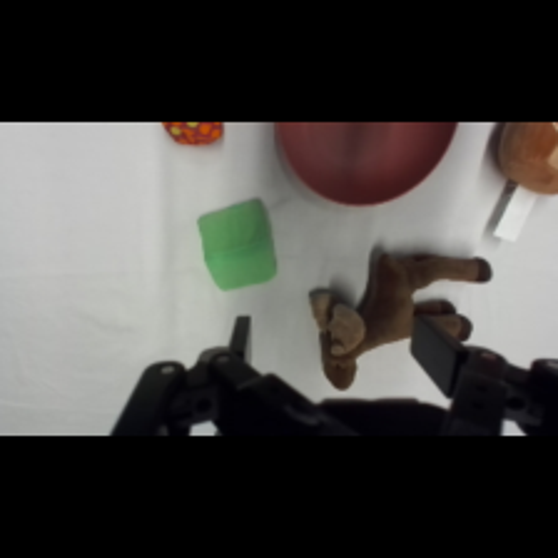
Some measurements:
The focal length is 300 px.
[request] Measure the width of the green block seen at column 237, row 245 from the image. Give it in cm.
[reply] 7.6 centimeters or so.
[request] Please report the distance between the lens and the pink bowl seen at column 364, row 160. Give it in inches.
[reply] I'd estimate 13.8 inches.
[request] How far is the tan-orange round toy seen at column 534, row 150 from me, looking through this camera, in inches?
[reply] Estimated at 11.5 inches.
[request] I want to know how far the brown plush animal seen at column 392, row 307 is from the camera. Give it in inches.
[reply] Its depth is about 14.1 inches.
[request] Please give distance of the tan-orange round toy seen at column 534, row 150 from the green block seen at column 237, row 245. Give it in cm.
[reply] Estimated: 31.0 centimeters.
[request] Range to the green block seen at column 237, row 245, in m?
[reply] Approximately 0.342 meters.
